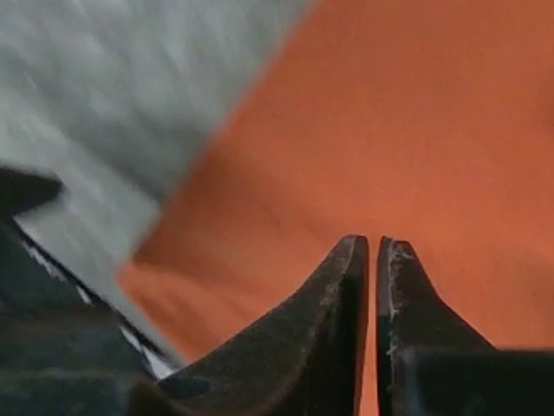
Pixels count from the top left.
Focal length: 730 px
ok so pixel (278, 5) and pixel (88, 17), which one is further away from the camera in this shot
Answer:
pixel (88, 17)
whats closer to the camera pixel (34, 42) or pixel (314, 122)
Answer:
pixel (314, 122)
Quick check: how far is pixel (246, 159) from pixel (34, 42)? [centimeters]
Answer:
11.2
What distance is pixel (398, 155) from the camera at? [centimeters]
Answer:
20.6
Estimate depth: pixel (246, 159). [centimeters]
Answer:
24.3
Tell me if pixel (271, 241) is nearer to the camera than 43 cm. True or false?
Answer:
true
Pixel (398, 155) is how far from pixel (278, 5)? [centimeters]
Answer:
5.7
